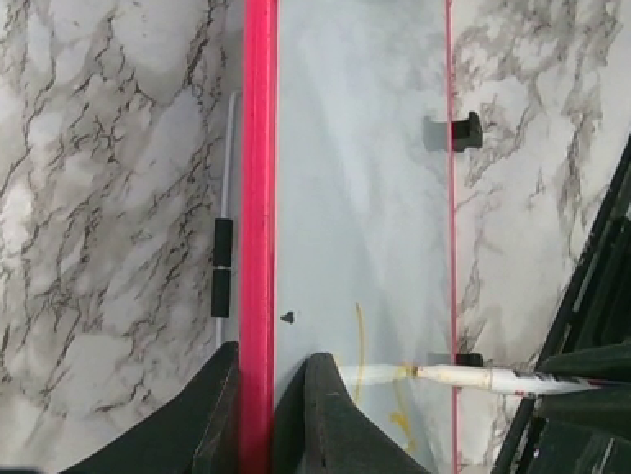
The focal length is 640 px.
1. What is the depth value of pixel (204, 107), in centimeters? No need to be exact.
36
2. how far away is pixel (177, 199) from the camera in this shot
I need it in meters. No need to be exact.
0.35
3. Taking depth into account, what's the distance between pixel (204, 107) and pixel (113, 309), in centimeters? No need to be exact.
12
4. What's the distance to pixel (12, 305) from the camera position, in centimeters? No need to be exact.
30
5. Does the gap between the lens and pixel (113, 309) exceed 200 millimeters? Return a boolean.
True
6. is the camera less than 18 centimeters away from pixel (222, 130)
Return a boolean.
False
